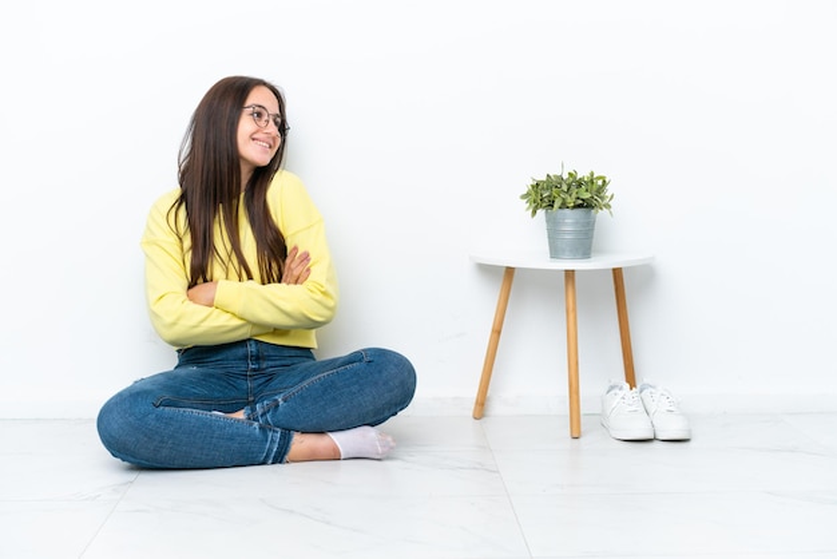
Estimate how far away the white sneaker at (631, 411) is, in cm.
193.5
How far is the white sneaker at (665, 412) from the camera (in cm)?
193.1
